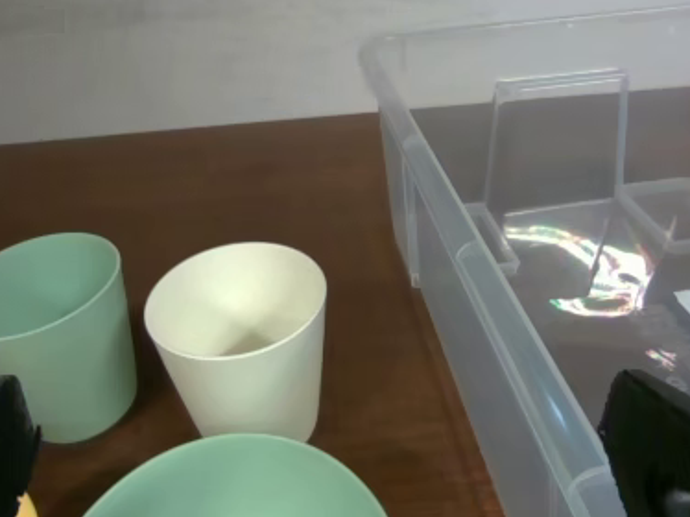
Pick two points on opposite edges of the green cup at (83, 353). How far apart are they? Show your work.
Actual size ≈ 10.1 cm
Endpoints: (4, 251), (126, 409)
Apparent size = √((126 - 4)² + (409 - 251)²) = 200 px
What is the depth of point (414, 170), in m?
0.246
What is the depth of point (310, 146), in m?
0.575
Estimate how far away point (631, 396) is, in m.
0.089
